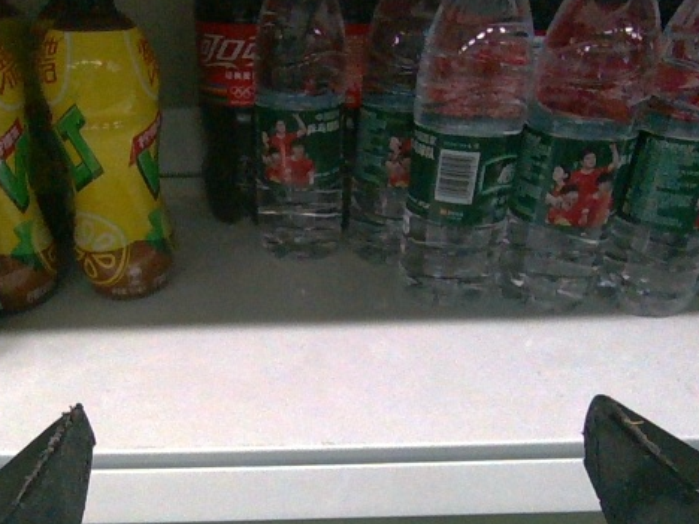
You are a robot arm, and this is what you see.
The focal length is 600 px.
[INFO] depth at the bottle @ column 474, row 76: 32.7 cm
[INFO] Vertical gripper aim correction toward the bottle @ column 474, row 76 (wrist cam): Up
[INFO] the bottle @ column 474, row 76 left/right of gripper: Right
